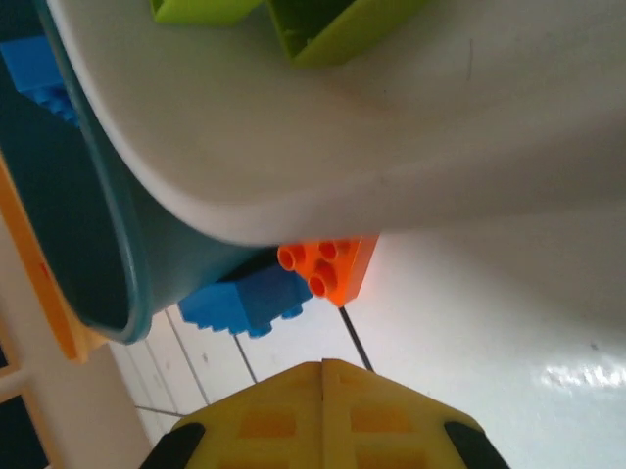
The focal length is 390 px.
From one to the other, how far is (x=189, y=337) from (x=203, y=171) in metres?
0.24

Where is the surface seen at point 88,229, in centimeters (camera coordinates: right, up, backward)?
(-12.6, 0.3, -21.6)

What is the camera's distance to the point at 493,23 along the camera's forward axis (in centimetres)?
8.0

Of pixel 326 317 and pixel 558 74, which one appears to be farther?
pixel 326 317

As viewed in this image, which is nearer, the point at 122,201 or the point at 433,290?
the point at 122,201

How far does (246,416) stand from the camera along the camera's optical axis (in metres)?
0.07

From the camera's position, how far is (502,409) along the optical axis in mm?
107

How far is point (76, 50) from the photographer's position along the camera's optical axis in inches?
2.95

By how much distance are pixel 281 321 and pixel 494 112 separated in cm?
12.8

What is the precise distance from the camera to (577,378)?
0.09m

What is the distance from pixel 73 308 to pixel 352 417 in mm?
170

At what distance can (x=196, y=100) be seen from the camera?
8.3cm

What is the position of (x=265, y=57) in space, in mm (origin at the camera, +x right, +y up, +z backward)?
(-12, 44, -95)

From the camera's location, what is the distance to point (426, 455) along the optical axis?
56 mm

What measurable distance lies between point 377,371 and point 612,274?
0.08m

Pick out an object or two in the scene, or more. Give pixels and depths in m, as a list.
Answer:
- orange brick (327, 269): 0.127 m

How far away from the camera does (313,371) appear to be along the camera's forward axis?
8.2 cm

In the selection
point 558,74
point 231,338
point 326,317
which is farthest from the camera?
point 231,338
